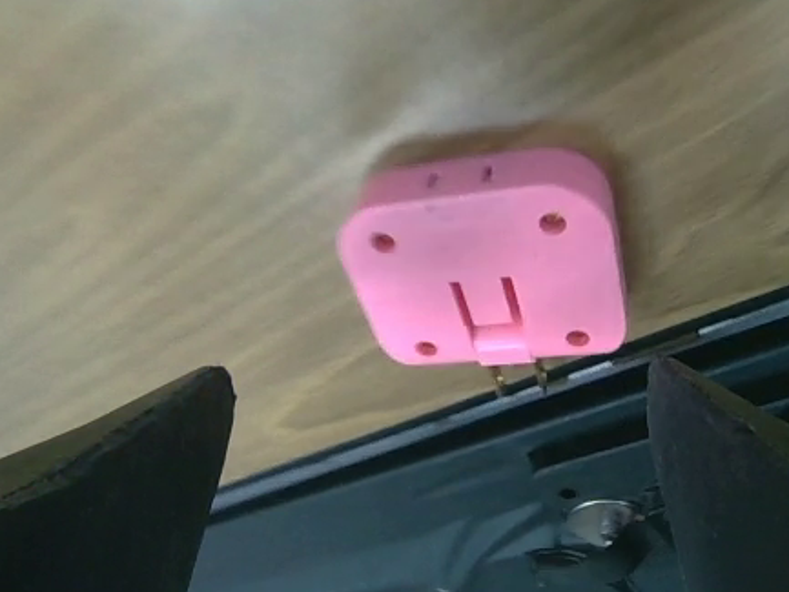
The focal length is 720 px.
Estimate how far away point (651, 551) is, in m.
0.262
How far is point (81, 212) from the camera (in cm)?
20.0
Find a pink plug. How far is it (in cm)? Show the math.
Pixel: (481, 259)
Edges: (355, 292), (618, 255)
Size in pixels = √((618 − 355)² + (292 − 255)²) = 266 px
Actual size ≈ 6.6 cm
Depth = focal length × actual size / size in pixels = 720 × 6.6 / 266 = 17.9 cm
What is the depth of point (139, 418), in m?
0.115
